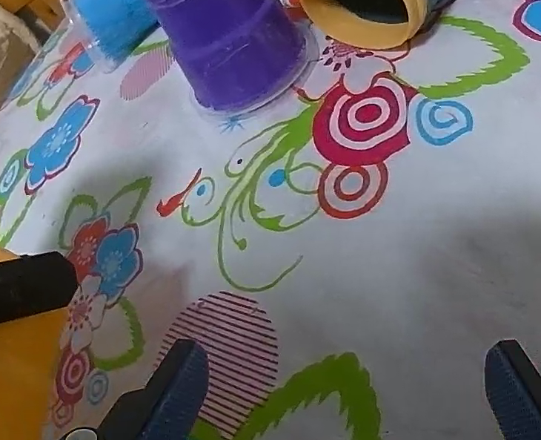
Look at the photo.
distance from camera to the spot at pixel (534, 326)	12.2cm
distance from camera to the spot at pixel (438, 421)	12.3cm
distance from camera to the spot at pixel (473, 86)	18.0cm
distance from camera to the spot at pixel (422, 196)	16.5cm
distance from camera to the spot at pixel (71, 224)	26.8cm
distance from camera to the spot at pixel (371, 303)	15.3cm
